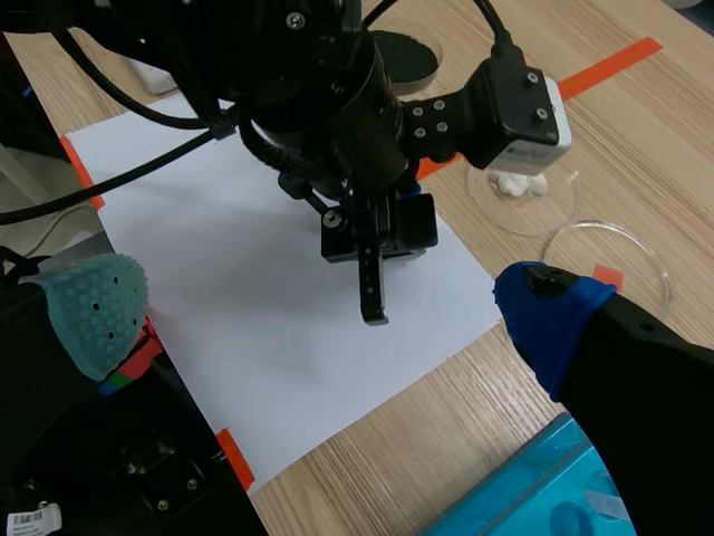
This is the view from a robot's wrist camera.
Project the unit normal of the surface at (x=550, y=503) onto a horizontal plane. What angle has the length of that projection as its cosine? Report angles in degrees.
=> 69
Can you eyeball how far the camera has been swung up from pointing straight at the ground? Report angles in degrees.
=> 25
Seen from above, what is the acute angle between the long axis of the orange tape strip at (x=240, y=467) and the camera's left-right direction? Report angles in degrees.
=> 55
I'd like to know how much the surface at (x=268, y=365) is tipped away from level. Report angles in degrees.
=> 0
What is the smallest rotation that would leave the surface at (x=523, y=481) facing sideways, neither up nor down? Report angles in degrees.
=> 89
